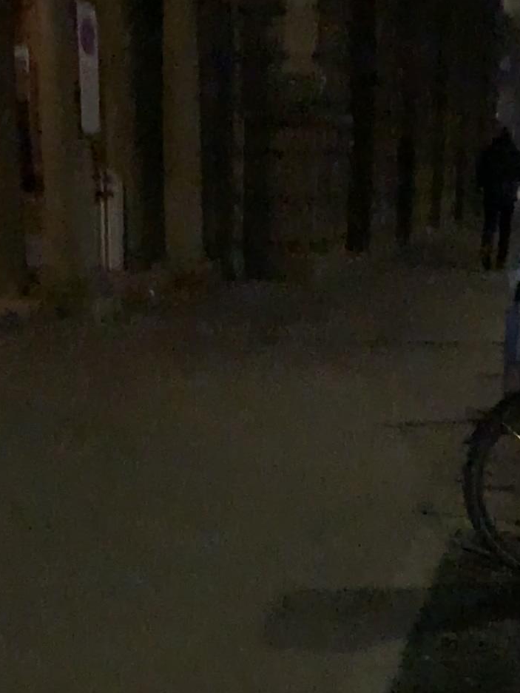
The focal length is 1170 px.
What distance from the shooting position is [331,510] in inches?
188

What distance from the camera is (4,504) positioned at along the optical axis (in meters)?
4.74

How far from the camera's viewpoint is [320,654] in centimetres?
346

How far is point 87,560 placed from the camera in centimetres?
414

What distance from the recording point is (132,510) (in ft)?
15.5
